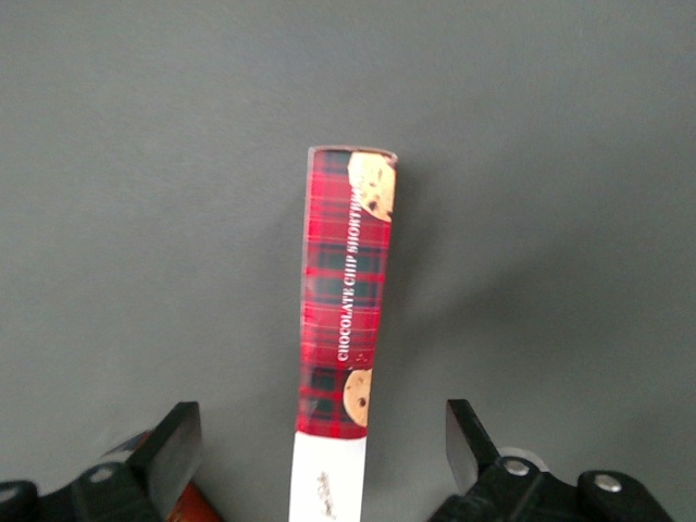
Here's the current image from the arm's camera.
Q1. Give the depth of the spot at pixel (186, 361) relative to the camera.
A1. 30.1 cm.

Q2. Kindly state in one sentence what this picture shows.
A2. The picture shows a slim red tartan package of chocolate chip shortbread against a grey surface, with gripper jaws visible at the lower edges.

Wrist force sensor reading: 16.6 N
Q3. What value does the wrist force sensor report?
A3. 16.6 N

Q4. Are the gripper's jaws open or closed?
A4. They are open.

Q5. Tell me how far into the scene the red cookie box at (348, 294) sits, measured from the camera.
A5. 20.3 cm.

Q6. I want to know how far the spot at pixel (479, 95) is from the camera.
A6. 26.6 cm.

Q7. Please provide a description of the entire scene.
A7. A narrow package with a red tartan design, pictures of cookies and a white lower section is seen against a plain grey surface. The two dark jaws of a gripper are visible at the lower left and lower right of the view. Soft shadows fall across the surface to the right of the package.

